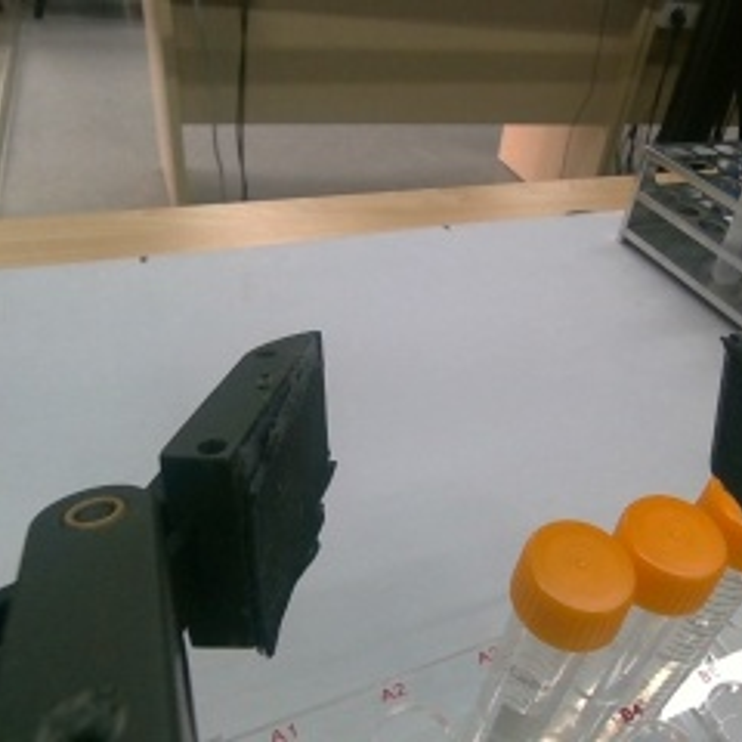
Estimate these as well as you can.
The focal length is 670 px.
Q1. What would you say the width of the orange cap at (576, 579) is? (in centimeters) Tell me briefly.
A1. Looks like 2.0 centimeters.

